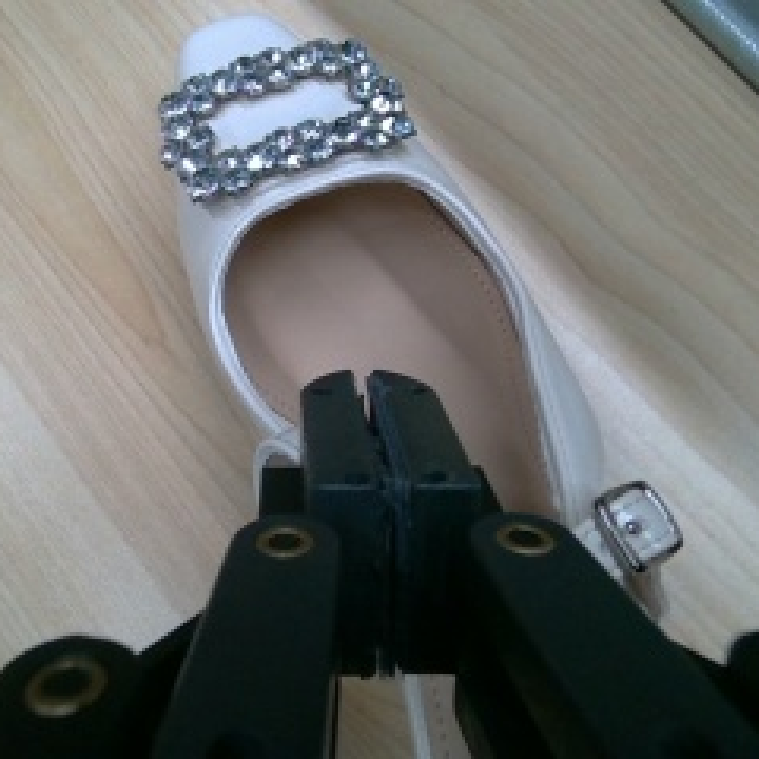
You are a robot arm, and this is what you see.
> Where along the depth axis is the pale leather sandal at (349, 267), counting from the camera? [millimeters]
181
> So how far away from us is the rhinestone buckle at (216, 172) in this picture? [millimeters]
152
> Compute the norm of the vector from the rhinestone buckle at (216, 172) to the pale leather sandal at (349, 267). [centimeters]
4.6
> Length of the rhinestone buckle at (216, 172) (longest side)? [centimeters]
5.6
